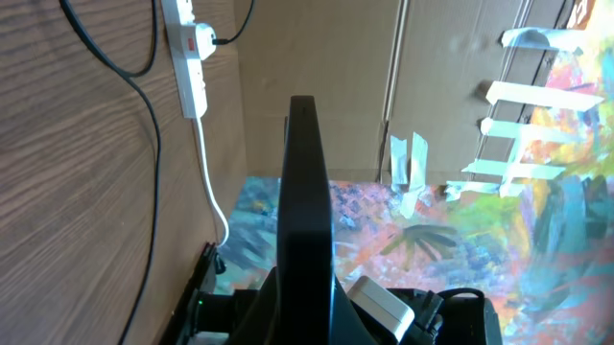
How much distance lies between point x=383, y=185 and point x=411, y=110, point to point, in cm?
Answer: 28.0 centimetres
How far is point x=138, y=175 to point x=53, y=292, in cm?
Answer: 16.9 centimetres
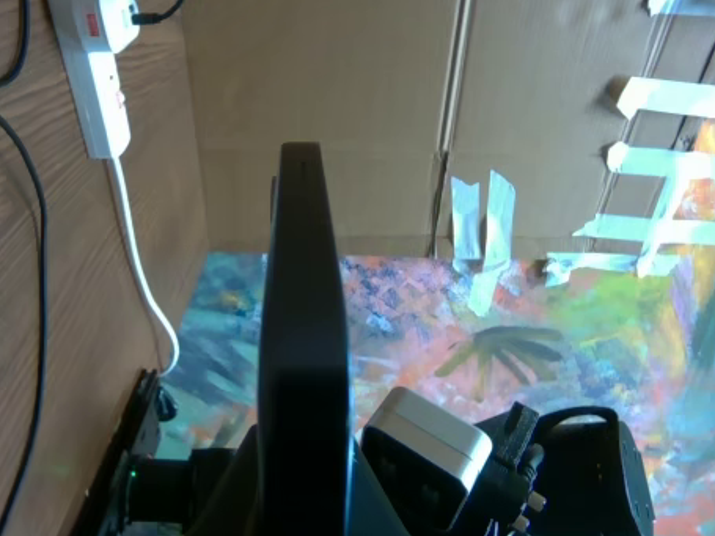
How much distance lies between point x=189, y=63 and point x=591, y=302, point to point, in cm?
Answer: 95.8 centimetres
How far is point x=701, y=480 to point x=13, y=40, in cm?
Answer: 187.1 centimetres
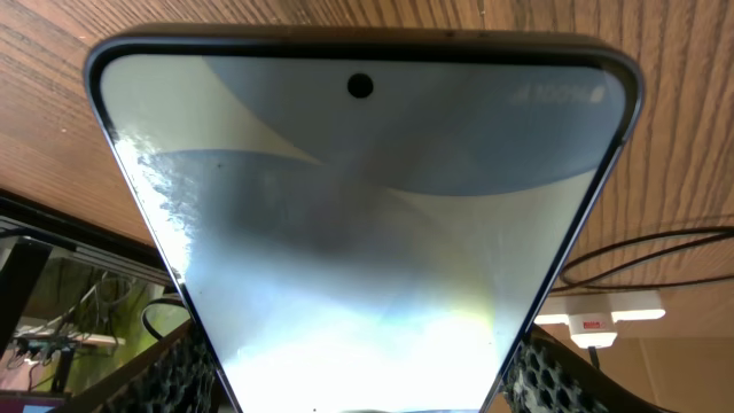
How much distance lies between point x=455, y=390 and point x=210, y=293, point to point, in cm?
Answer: 7.0 centimetres
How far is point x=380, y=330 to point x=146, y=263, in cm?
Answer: 38.1 centimetres
